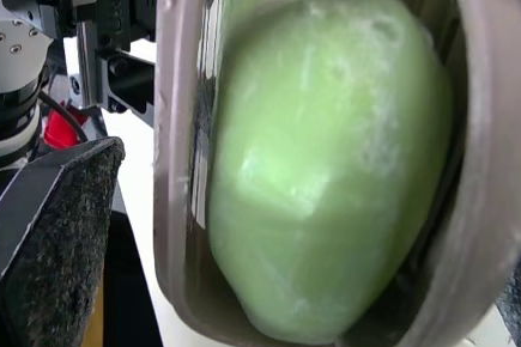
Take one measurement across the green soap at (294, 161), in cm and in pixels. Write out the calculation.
Actual span ≈ 2.9 cm
Opposite edges: (214, 154), (439, 175)
Apparent span = √((439 - 214)² + (175 - 154)²) = 226 px
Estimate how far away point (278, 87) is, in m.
0.058
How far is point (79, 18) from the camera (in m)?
0.130
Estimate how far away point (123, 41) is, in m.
0.144
